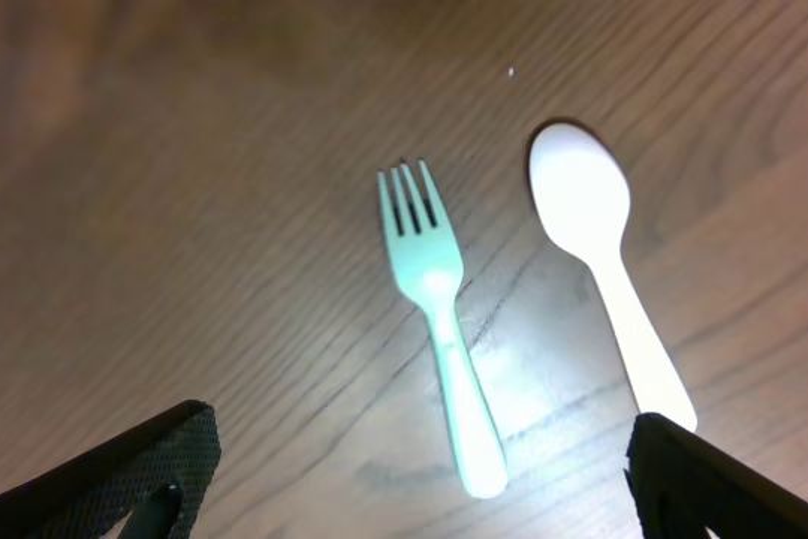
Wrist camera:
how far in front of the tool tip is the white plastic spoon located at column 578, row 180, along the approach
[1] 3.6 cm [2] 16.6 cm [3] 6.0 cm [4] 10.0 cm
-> 4
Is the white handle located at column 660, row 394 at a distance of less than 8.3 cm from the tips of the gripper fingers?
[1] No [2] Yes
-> 1
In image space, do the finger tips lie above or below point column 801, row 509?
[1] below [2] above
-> 2
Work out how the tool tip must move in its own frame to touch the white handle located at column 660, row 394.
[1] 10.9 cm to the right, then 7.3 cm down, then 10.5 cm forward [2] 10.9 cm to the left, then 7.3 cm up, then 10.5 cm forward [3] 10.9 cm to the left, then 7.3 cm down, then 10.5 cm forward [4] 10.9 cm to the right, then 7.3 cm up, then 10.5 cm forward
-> 1
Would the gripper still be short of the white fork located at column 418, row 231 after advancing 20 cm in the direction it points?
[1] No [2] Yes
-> 1
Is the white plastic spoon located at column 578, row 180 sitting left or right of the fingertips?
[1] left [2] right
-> 2
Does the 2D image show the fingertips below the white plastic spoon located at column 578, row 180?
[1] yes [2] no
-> 1
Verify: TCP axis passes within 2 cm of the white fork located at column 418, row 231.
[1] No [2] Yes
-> 2
